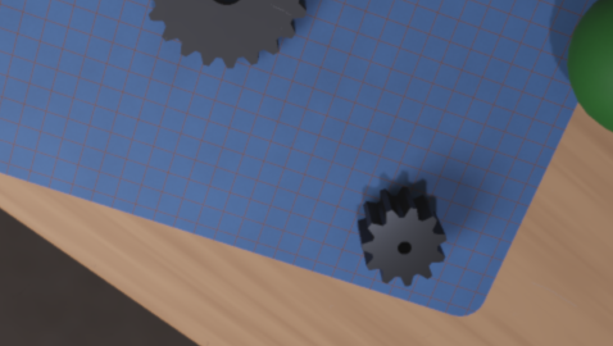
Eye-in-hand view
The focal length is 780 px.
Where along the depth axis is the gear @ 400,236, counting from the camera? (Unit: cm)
29.5 cm

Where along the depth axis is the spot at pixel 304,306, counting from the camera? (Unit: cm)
33.1 cm

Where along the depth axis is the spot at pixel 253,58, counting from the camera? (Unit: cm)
28.6 cm

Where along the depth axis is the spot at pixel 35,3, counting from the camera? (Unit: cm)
28.8 cm

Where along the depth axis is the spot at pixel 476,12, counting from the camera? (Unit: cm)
29.1 cm

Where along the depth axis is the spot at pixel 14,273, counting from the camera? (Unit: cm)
87.9 cm

